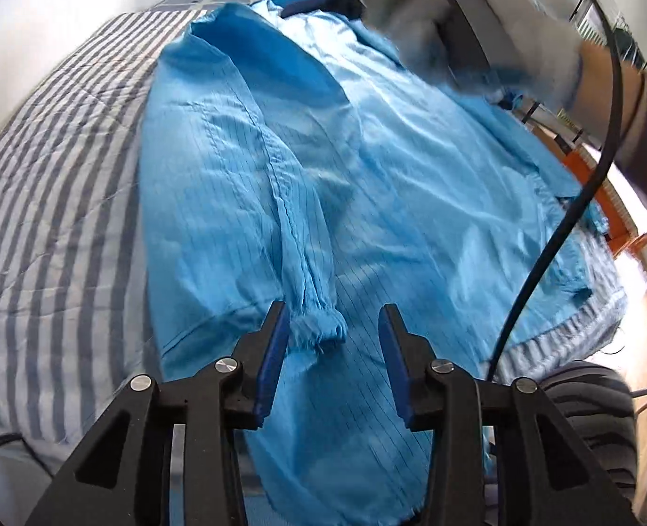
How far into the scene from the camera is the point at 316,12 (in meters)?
0.185

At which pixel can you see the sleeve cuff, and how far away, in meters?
(319, 330), 0.152 meters

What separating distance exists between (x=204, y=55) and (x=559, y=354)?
17.60 inches

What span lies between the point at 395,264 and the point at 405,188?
76 millimetres

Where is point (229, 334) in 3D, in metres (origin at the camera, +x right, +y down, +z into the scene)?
(-0.043, 0.033, 0.127)

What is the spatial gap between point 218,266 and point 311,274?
0.052 meters

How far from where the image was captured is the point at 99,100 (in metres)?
0.222

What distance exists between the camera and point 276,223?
0.547ft

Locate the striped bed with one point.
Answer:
[49, 222]

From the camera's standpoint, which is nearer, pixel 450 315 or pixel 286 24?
pixel 450 315

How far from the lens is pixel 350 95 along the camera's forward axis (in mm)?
307

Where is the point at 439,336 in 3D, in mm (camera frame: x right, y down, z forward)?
(75, 49, 177)

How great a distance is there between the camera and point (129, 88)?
0.796ft

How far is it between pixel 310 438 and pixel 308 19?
645 mm

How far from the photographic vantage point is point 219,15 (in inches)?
8.46

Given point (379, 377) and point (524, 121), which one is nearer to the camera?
point (379, 377)

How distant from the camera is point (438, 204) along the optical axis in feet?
0.771

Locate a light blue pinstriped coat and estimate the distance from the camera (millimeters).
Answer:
(378, 174), 230 millimeters

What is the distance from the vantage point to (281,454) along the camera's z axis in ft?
0.403

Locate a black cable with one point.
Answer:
[556,241]

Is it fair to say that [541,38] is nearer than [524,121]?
Yes
